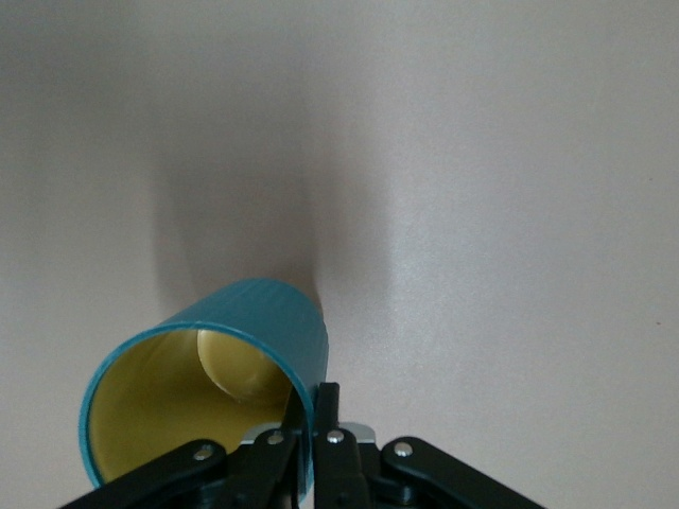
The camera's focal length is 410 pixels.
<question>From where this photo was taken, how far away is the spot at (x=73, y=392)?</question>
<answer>The depth is 246 millimetres.</answer>
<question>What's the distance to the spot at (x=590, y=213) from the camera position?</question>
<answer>Roughly 230 millimetres.</answer>
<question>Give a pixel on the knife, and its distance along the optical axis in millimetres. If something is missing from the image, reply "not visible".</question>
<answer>not visible</answer>
